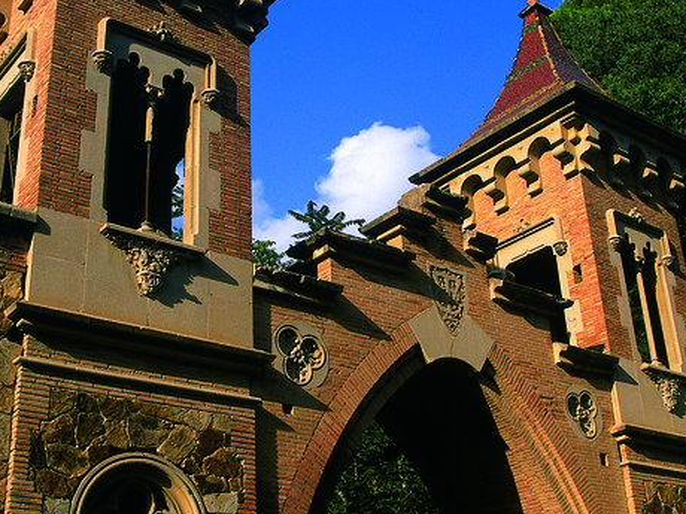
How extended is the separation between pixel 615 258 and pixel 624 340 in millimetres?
1251

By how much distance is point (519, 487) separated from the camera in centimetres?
1324

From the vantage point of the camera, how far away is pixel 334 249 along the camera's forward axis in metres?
11.7

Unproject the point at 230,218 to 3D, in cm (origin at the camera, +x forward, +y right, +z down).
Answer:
(1080, -119, -41)

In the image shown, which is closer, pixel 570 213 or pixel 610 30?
pixel 570 213

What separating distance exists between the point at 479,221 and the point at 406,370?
17.2ft

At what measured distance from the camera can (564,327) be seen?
15.5 metres

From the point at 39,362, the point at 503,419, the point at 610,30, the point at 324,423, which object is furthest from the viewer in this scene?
the point at 610,30

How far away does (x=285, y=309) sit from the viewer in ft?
36.1

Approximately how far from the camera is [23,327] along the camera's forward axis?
29.2 ft

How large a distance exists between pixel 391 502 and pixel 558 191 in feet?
21.0

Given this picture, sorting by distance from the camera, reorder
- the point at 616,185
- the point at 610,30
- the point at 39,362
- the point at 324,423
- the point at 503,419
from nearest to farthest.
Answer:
the point at 39,362
the point at 324,423
the point at 503,419
the point at 616,185
the point at 610,30

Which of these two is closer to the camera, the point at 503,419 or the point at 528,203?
the point at 503,419

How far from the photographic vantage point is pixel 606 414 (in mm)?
14012

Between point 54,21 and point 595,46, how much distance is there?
20.8 metres

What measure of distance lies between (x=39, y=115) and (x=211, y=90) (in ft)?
6.62

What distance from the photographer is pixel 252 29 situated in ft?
39.5

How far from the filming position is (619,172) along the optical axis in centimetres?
1615

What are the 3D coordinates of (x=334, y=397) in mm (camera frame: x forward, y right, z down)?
(11040, -91, 1492)

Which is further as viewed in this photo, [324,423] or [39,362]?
[324,423]

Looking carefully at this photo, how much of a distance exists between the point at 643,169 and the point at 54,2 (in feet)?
32.4

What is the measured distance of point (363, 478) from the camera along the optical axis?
18938 millimetres

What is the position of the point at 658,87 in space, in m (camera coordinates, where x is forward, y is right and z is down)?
(25.63, 7.86, -4.25)
